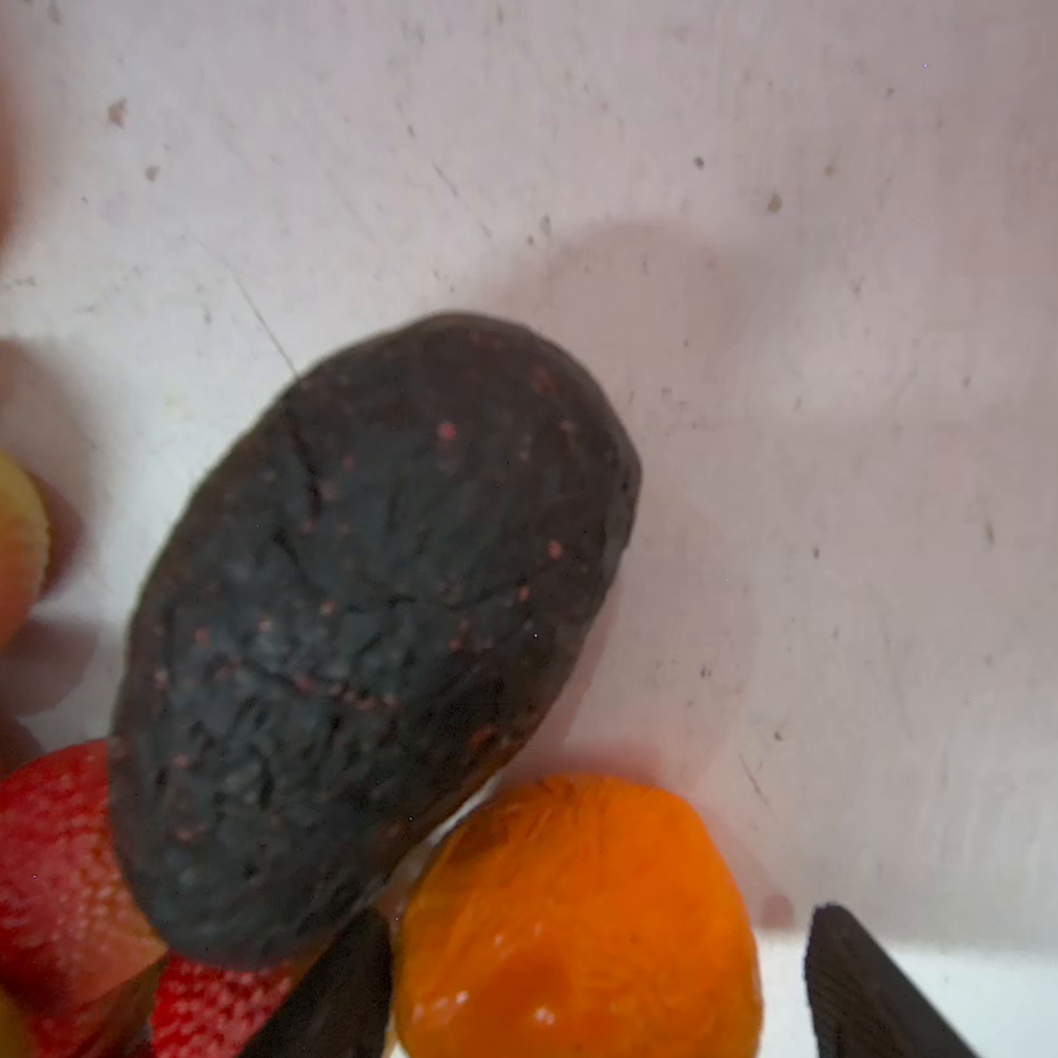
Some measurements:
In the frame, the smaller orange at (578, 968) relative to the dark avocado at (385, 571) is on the right.
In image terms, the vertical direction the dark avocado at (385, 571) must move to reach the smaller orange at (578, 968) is down.
